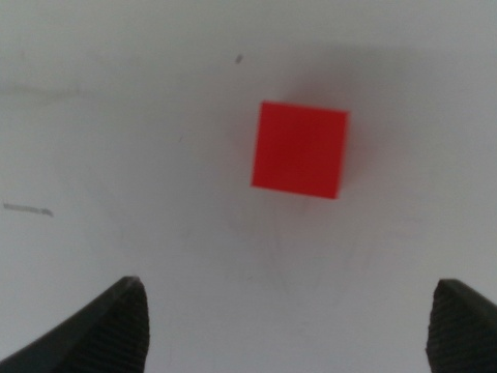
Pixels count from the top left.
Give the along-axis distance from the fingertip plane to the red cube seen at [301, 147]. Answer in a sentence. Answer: The forward distance from the fingertips along the tool axis to the red cube seen at [301, 147] is 14.1 cm.
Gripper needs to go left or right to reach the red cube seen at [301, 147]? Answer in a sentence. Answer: Measured against the claw, the red cube seen at [301, 147] lies right.
